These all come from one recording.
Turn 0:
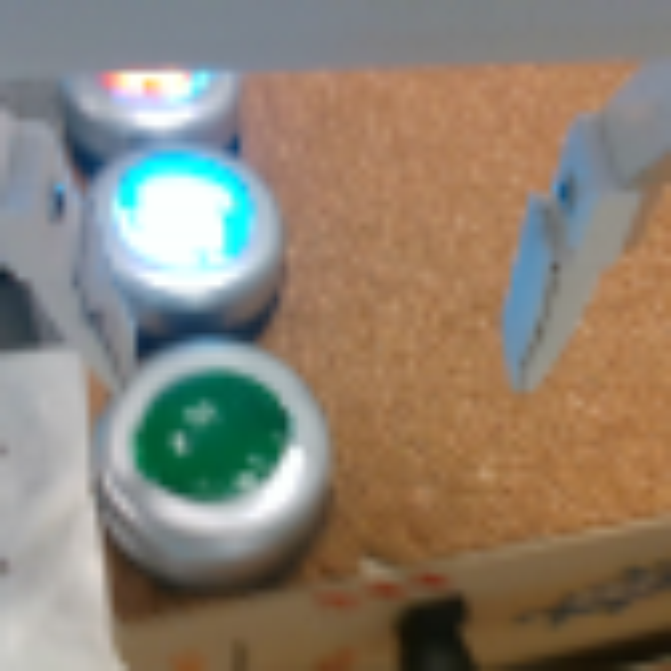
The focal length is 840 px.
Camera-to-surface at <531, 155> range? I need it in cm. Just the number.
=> 36.7
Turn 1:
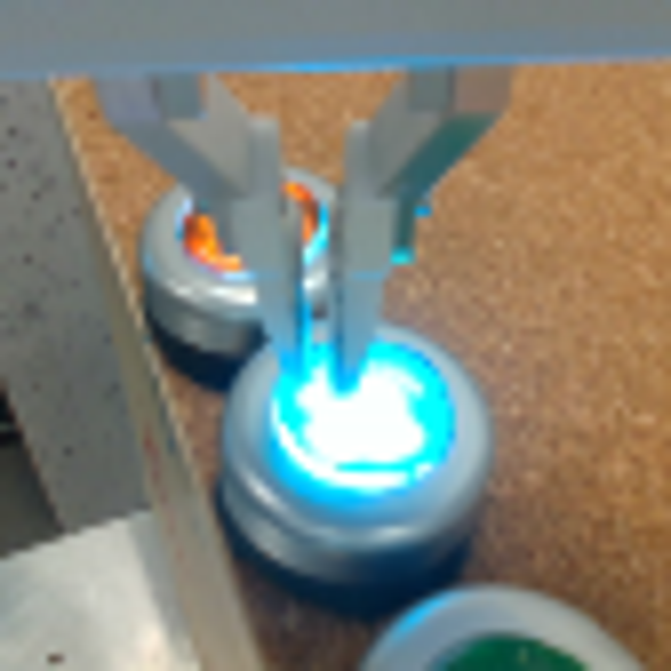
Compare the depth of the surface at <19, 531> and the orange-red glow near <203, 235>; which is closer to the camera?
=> orange-red glow near <203, 235>
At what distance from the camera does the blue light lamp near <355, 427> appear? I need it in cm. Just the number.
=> 19.0
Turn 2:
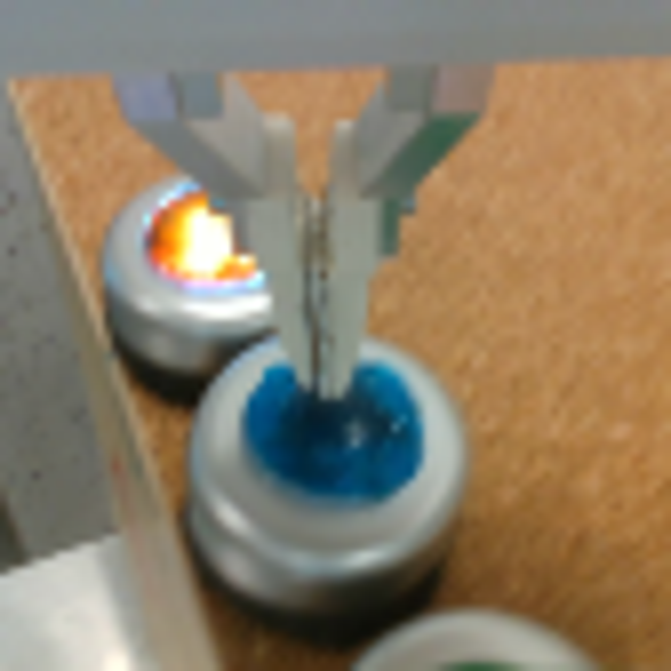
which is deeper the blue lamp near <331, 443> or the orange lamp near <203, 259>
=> orange lamp
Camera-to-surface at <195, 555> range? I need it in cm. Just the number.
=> 21.1
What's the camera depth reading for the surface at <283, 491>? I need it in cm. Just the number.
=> 18.1
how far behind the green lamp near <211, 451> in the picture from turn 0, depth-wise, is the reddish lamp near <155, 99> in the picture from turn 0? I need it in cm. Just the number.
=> 7.4
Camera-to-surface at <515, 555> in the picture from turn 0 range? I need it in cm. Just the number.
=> 26.7
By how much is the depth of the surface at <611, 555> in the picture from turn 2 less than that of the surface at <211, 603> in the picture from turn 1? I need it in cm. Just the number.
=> 9.0
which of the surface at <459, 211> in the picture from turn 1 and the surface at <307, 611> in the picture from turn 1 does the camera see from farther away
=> surface at <459, 211> in the picture from turn 1
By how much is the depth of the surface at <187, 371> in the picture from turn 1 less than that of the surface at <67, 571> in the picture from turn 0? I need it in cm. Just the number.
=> 50.5
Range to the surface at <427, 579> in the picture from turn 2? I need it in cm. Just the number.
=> 20.4
